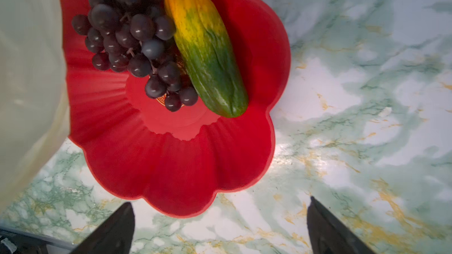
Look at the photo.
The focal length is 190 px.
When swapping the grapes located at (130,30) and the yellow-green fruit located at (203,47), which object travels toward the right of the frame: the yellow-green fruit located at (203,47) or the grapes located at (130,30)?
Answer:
the grapes
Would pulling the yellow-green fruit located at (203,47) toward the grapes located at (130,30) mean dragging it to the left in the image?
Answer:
yes
